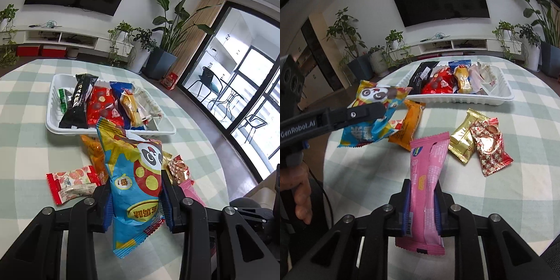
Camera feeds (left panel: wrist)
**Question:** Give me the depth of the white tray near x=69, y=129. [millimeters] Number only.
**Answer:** 194

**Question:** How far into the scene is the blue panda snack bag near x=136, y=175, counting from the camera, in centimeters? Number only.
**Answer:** 9.1

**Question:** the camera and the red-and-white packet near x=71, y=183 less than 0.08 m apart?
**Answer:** no

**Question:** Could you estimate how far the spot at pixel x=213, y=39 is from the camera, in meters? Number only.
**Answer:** 2.111

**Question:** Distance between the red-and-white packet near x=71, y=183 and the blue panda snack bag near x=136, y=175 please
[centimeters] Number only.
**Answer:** 11.3

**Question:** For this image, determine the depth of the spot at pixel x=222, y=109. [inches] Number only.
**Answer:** 123.2

